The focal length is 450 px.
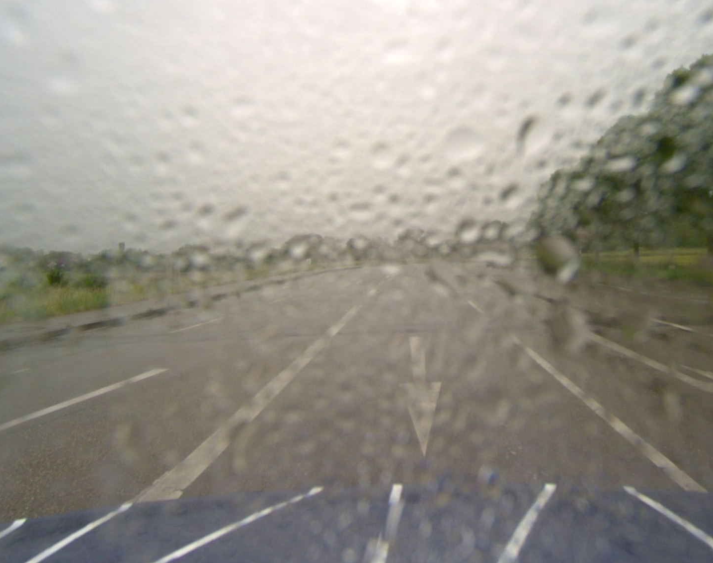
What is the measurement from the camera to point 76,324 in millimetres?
13197

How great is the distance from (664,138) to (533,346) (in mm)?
21915

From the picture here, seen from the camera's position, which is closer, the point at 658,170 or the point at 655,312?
the point at 655,312

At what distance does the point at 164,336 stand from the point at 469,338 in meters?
7.24

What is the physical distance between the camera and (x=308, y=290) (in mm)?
22764

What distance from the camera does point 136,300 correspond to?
59.5 ft

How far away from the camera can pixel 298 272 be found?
130 feet

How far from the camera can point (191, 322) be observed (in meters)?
13.4

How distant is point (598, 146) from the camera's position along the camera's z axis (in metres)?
33.3

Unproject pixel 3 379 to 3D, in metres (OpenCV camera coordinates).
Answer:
(-5.65, 1.55, 8.02)

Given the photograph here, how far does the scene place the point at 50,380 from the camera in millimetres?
7548

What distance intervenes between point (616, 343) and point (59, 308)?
15.6m

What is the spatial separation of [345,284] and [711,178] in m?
19.5

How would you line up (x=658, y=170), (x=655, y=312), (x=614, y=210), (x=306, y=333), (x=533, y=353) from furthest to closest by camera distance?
(x=614, y=210) → (x=658, y=170) → (x=655, y=312) → (x=306, y=333) → (x=533, y=353)

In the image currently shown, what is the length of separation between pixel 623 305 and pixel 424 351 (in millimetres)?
7925

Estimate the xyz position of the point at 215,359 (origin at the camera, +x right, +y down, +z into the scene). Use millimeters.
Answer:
(-2365, 1330, 8130)

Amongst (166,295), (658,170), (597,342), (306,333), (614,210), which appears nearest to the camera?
(597,342)

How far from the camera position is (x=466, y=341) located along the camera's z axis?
835cm

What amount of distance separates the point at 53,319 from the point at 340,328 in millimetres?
9128

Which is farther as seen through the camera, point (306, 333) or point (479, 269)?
point (479, 269)

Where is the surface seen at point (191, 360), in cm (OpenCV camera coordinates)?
(-280, 135, 825)

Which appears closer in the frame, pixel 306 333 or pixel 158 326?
pixel 306 333

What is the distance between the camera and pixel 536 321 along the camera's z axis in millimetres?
10099
